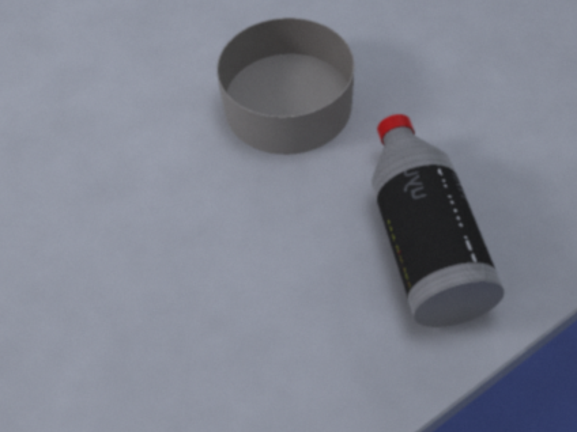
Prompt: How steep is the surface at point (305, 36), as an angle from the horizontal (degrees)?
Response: about 89°

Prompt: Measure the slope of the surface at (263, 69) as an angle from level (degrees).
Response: about 0°

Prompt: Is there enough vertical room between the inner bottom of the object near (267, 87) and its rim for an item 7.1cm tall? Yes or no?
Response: no

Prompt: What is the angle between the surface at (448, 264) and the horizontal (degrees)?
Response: about 11°

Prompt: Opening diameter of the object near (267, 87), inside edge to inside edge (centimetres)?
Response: about 12.1cm

